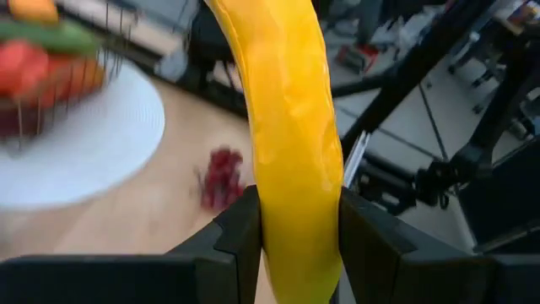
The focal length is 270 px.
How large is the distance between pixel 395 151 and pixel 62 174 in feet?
8.15

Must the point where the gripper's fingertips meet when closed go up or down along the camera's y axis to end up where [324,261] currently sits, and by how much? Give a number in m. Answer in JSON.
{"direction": "down", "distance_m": 0.018}

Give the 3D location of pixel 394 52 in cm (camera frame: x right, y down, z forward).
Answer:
(182.6, -152.0, 405.2)

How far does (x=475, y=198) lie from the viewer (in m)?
2.17

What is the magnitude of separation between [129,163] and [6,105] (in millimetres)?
158

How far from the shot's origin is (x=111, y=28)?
23.60 inches

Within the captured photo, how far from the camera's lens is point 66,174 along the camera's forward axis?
37.8 centimetres

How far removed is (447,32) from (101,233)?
22.73 inches

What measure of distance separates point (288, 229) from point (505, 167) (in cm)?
267.5

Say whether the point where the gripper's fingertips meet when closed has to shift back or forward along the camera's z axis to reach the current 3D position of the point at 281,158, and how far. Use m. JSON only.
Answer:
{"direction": "back", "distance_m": 0.020}

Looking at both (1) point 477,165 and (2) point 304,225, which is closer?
(2) point 304,225

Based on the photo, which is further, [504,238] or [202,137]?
[504,238]

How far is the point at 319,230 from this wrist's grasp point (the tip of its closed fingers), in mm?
19

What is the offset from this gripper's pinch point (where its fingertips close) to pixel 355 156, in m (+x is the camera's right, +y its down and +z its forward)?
(0.163, -0.015, 0.457)

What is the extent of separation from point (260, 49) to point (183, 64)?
572 millimetres

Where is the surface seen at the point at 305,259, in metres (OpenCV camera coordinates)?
(0.011, 0.036, 0.094)

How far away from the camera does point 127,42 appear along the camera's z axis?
0.59m

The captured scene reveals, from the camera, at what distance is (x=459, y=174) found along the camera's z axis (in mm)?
609

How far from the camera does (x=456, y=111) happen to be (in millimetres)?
3695

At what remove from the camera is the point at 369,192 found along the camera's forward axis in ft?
2.20

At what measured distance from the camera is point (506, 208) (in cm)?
189.3

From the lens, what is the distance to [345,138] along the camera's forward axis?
0.60 meters

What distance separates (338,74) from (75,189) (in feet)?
9.76

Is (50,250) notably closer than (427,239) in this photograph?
No

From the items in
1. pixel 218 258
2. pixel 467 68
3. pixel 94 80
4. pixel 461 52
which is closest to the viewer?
pixel 218 258

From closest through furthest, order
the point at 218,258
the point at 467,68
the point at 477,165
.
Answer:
the point at 218,258 < the point at 477,165 < the point at 467,68

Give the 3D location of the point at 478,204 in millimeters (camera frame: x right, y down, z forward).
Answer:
(1611, 390, 2106)
